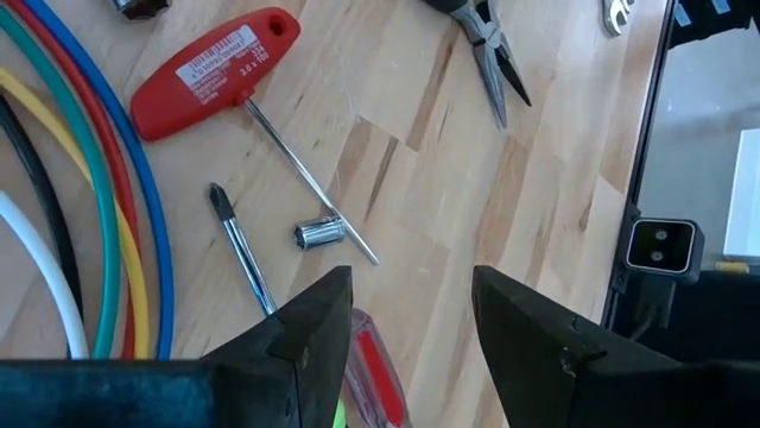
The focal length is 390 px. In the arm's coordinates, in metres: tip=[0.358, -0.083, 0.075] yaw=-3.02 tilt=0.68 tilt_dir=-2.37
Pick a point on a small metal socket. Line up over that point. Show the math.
Small metal socket: at (321, 232)
Going straight down, the gripper lands at: (307, 264)
Offset right in the image ≈ 0.003 m
Offset up in the image ≈ 0.015 m
Image right, in the arm's axes = (cos(yaw), sin(yaw)) = (cos(-3.02), sin(-3.02)) = (-0.993, -0.121)
Image up, in the arm's axes = (-sin(yaw), cos(yaw)) = (0.121, -0.993)
Move = offset right * image right + offset up * image up = 0.003 * (-0.993, -0.121) + 0.015 * (0.121, -0.993) = (-0.001, -0.015) m
Goal = tip + move = (0.358, -0.083) + (-0.001, -0.015) = (0.357, -0.098) m
Distance to move = sqrt((-0.001)^2 + (-0.015)^2) = 0.015 m
Already lined up (within 0.02 m)? 0.015 < 0.02, so yes
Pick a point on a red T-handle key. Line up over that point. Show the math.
Red T-handle key: at (204, 82)
Going straight down, the gripper lands at: (307, 264)
Offset right in the image ≈ -0.048 m
Offset up in the image ≈ 0.070 m
Image right, in the arm's axes = (cos(yaw), sin(yaw)) = (cos(-3.02), sin(-3.02)) = (-0.993, -0.121)
Image up, in the arm's axes = (-sin(yaw), cos(yaw)) = (0.121, -0.993)
Move = offset right * image right + offset up * image up = -0.048 * (-0.993, -0.121) + 0.070 * (0.121, -0.993) = (0.056, -0.064) m
Goal = tip + move = (0.358, -0.083) + (0.056, -0.064) = (0.414, -0.147) m
Distance to move = sqrt(0.056^2 + (-0.064)^2) = 0.085 m
Already lined up (within 0.02 m)? 0.085 >= 0.02, so no
